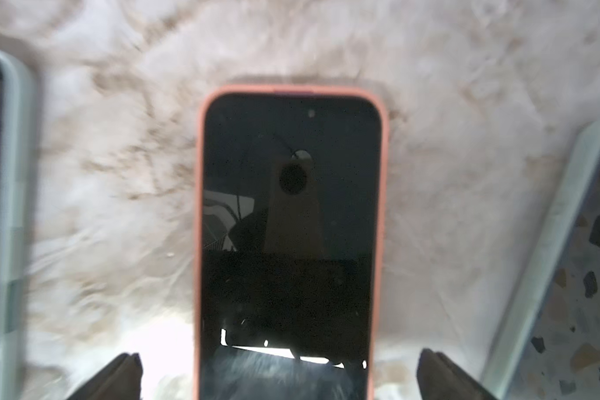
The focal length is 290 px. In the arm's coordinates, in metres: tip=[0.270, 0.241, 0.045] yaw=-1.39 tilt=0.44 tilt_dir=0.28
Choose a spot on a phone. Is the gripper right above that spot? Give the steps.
Phone: at (293, 145)
Where the gripper would land: (287, 334)
Error right in the picture ≈ 0.003 m
Error up in the picture ≈ 0.070 m
Picture right, in the arm's axes = (cos(yaw), sin(yaw)) = (cos(-1.39), sin(-1.39)) = (0.180, -0.984)
Picture up, in the arm's axes = (-sin(yaw), cos(yaw)) = (0.984, 0.180)
Move = error right × picture right + error up × picture up = 0.003 × (0.180, -0.984) + 0.070 × (0.984, 0.180) = (0.069, 0.010) m
Target = tip + move = (0.270, 0.241) + (0.069, 0.010) = (0.339, 0.251) m
Length of the move = √(0.069² + 0.010²) = 0.070 m
Lined up (within 0.02 m)? 0.070 ≥ 0.02, so no
